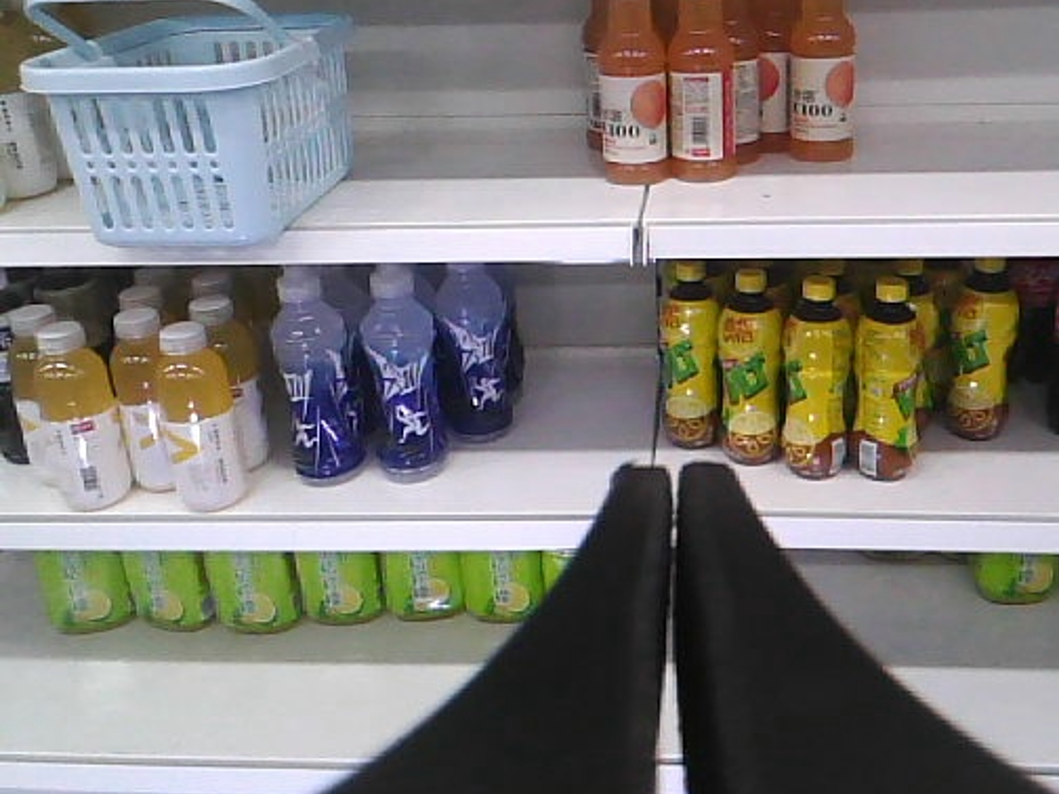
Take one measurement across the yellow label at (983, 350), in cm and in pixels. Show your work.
Physical span ≈ 5.4 cm
Edge pixels: (952, 349), (1006, 352)
Span in the image = √((1006 - 952)² + (352 - 349)²) = 54 px
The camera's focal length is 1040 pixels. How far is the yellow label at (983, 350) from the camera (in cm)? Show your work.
Depth = focal length · physical span / span in the image = 1040 · 5.4 / 54 = 104.0 cm
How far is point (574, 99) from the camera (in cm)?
119.6
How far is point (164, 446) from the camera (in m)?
1.029
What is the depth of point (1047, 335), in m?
1.122
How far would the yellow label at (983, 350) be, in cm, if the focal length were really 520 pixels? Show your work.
Depth = focal length · physical span / span in the image = 520 · 5.4 / 54 = 52.0 cm
